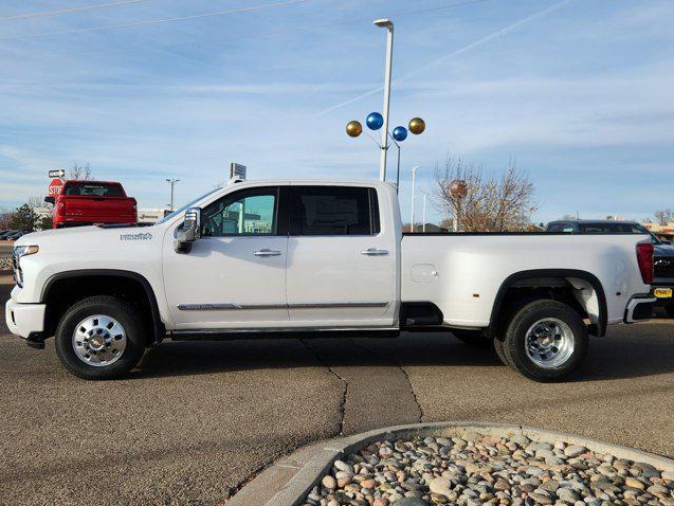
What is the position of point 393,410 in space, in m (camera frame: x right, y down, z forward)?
(0.47, 1.32, 5.27)

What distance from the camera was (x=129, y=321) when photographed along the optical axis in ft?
19.8

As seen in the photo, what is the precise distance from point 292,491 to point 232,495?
38cm

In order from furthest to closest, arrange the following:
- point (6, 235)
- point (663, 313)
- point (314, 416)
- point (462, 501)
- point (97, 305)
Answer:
point (6, 235)
point (663, 313)
point (97, 305)
point (314, 416)
point (462, 501)

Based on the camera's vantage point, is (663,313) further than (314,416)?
Yes

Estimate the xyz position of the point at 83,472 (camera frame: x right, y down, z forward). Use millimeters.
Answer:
(-1566, 1354, 3869)

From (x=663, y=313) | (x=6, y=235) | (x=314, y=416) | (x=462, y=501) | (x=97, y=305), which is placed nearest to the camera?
(x=462, y=501)

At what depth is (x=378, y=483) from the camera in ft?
12.0

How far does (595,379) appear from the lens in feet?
21.4

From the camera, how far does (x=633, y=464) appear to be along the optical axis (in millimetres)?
3998

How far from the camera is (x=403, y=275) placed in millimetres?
6355

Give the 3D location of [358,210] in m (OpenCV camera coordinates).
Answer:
(0.22, -0.45, 6.58)

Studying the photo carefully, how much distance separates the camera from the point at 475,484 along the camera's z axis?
3657 mm

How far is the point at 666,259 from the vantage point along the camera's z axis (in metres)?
11.1

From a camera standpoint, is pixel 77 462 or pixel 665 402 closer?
pixel 77 462

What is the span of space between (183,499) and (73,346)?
3.05m

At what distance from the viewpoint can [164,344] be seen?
825 cm

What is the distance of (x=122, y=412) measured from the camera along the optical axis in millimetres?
5115

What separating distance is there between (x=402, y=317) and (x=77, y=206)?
41.2 ft

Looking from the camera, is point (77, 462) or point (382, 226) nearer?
point (77, 462)

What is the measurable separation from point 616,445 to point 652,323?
7517 mm

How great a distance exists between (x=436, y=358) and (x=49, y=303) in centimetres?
433

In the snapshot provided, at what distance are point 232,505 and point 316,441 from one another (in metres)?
1.20
